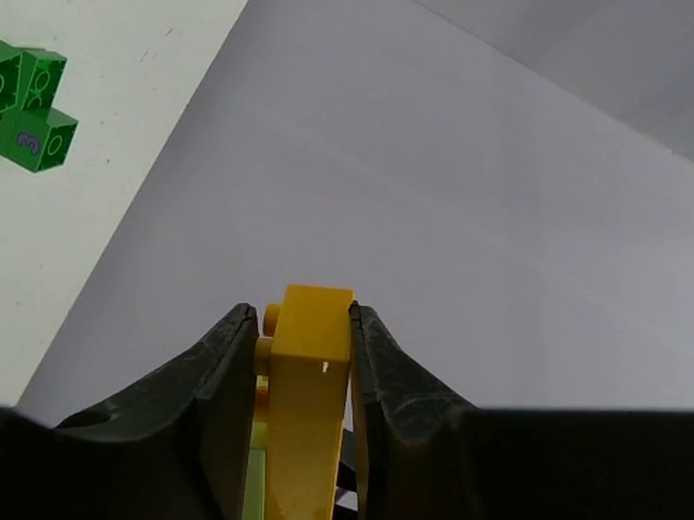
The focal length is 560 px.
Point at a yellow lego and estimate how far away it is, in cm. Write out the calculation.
Position in the image: (303, 361)
Endpoints: (268, 405), (343, 411)
Span in the image = √((343 − 268)² + (411 − 405)²) = 75 px
Real span ≈ 1.8 cm
Depth = focal length × real span ÷ span in the image = 560 × 1.8 ÷ 75 = 13.4 cm
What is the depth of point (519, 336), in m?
0.749
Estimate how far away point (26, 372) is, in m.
0.596
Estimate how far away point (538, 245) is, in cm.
76.3
